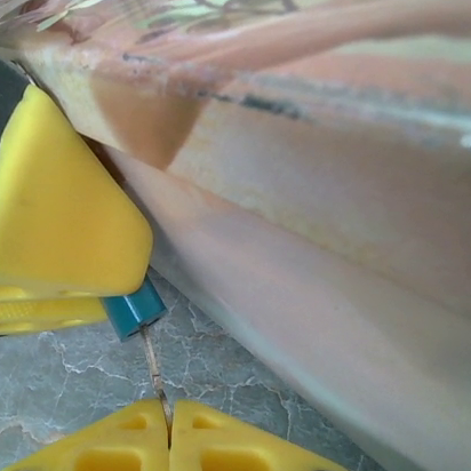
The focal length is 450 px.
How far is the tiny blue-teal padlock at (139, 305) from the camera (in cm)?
9.8
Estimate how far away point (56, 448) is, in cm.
7.1
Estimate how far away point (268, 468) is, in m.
0.069
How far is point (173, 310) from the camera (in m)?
0.193
